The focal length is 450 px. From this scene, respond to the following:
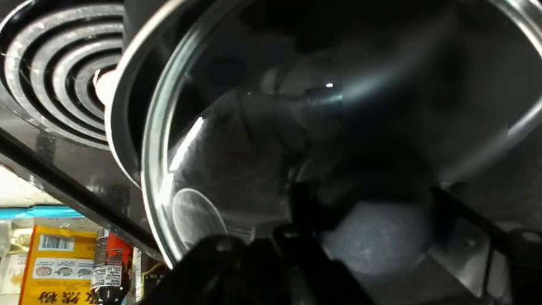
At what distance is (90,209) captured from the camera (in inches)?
17.53

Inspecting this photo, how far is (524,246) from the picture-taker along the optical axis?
116mm

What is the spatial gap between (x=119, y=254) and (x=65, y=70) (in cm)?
38.3

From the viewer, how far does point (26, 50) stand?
9.97 inches

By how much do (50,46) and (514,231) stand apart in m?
0.243

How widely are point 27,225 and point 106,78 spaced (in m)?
0.426

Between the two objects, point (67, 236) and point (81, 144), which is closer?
point (81, 144)

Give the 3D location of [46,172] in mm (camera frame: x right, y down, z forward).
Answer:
(-191, 17, 387)

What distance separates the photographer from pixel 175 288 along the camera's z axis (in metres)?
0.100

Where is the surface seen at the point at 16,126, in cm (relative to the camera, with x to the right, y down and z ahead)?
(-18.4, -1.8, 33.1)

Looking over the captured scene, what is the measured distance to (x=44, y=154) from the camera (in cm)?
36.7

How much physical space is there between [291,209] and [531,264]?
0.232 ft

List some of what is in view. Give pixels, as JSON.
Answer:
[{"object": "lid", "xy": [255, 148]}]

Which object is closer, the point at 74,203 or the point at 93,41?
the point at 93,41

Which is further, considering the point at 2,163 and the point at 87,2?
the point at 2,163

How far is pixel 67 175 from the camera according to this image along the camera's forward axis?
15.80 inches

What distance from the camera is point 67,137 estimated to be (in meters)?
0.334

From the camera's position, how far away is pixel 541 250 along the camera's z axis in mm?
116
